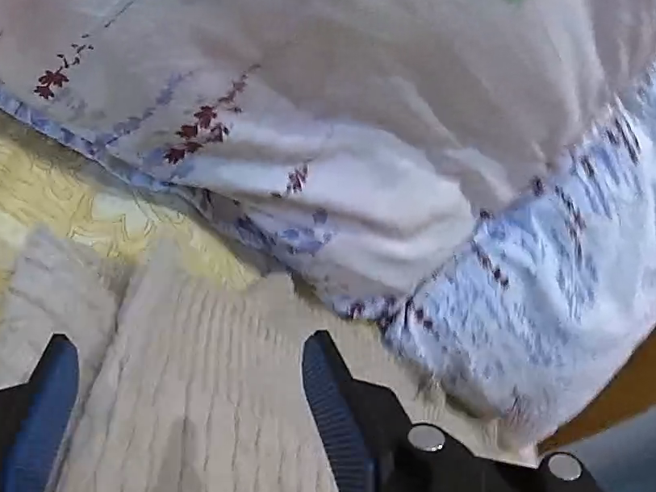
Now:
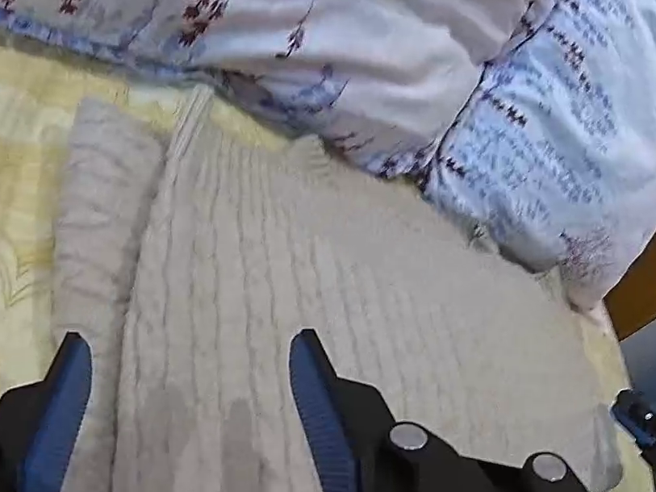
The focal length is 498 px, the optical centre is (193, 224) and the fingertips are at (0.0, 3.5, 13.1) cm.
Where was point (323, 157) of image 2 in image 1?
[291, 296]
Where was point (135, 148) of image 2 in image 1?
[85, 307]
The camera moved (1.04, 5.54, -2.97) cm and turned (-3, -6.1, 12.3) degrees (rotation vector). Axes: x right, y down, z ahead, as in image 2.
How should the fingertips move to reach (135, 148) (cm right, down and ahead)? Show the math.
Match in image 1: (85, 307)
Lens distortion: small
Without the rotation = (85, 307) rotated by (3, 6.1, -12.3) degrees = (157, 294)
Shift in y = 294 - 148 = 146 px
Pixels from centre = 294 - 224 = 70 px
Depth = (focal length * move down - pixels from centre * move ahead) / shift = (498 * 5.54 - 70 * (-2.97)) / 146 = (2758.92 - (-207.9)) / 146 = 2966.82 / 146 = 20.3 cm
Right of the camera = (x - centre x) * depth / focal length = (135 - 193) * 20.3 / 498 = -2.4 cm
Down from the camera = (y - centre y) * depth / focal length = (148 - 224) * 20.3 / 498 = -3.1 cm
From the fingertips = (right, down, depth) - fingertips = (-2.4, -3.1, 20.3) - (0.0, 3.5, 13.1) = (-2.4, -6.6, 7.2) cm
Between the fingers? no
